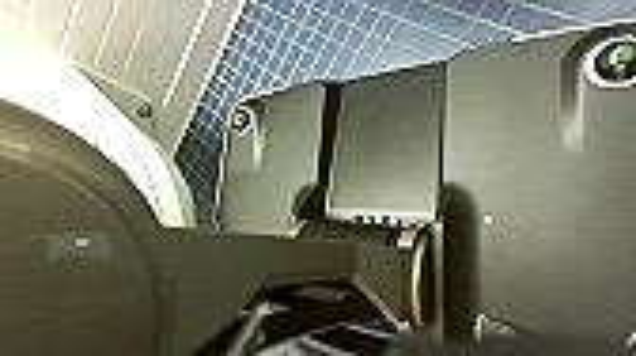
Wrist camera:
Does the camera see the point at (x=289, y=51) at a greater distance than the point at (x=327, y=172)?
yep
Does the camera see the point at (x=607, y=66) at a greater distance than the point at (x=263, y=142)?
nope
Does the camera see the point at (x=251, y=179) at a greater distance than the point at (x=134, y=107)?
nope
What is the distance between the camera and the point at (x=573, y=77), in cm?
37.5
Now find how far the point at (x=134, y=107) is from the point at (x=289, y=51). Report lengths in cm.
50.0
